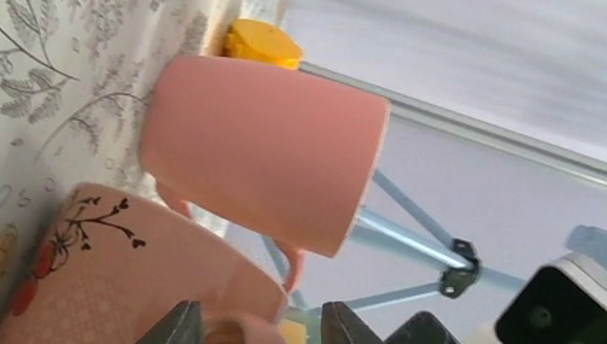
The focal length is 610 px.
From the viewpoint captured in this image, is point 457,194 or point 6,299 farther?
point 457,194

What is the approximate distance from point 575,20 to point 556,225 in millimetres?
451

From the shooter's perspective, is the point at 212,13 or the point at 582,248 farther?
the point at 582,248

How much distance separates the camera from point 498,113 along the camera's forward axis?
90.8cm

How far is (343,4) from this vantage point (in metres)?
0.708

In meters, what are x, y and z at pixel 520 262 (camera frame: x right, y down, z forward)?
(0.334, 0.141, 0.951)

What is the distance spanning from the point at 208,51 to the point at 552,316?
0.242 m

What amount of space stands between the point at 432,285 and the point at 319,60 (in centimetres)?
39.6

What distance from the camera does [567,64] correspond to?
0.690 meters

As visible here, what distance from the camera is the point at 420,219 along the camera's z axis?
0.686 m

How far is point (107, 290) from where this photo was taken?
6.56 inches

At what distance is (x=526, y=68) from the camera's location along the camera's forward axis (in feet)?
2.396

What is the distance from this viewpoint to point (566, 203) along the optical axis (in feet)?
3.170

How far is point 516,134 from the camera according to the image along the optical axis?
958mm

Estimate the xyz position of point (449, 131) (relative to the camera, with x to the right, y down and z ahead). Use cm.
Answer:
(22.2, -6.0, 95.7)

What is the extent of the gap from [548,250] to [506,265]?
6.9cm

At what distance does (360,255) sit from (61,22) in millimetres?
583

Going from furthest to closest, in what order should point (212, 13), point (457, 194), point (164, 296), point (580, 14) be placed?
point (457, 194)
point (580, 14)
point (212, 13)
point (164, 296)

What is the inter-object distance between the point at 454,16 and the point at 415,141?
1.065 ft

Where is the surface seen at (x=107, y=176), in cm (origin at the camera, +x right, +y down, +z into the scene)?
(-8.1, 0.2, 24.9)

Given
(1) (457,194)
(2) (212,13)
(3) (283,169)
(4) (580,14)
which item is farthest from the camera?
(1) (457,194)

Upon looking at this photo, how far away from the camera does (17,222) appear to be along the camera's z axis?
6.87 inches

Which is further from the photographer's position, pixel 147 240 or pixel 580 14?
pixel 580 14
